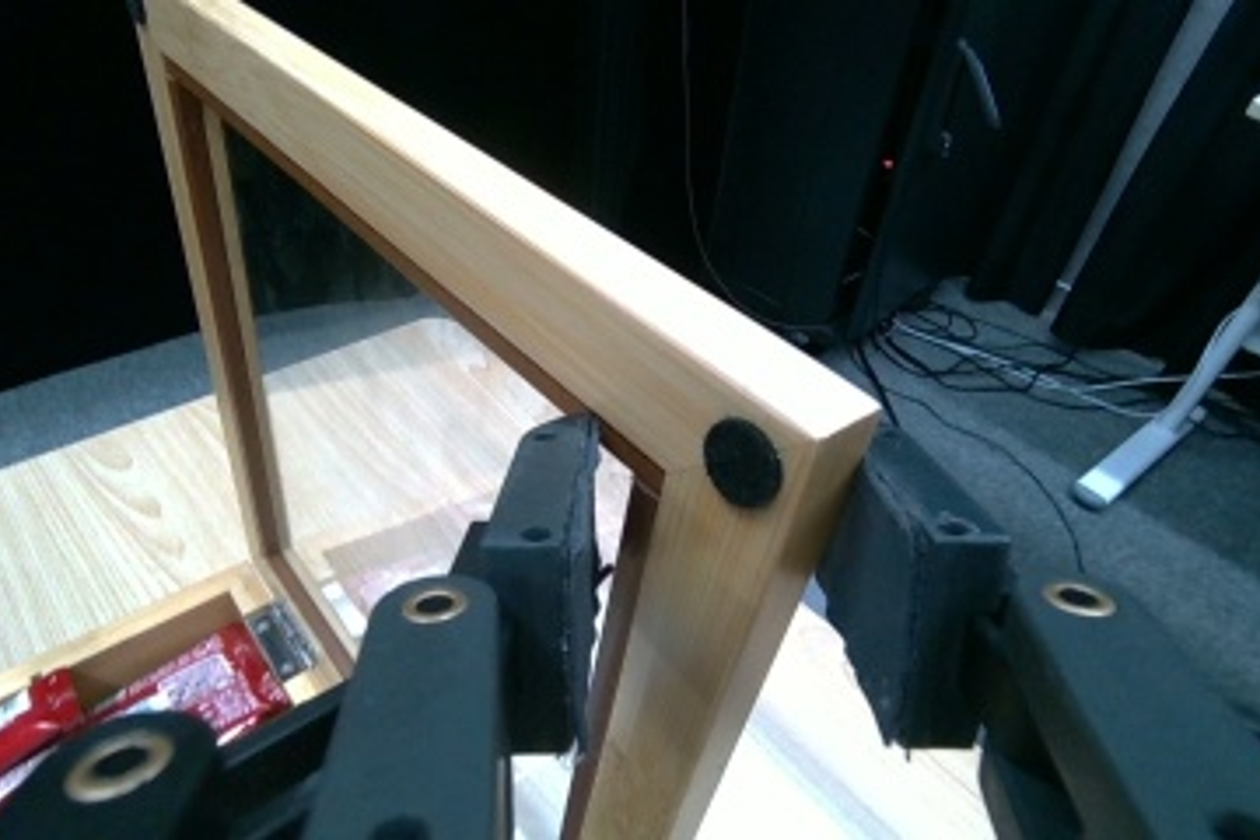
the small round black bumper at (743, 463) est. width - 0.4 inches.
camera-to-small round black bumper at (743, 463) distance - 3.2 inches.
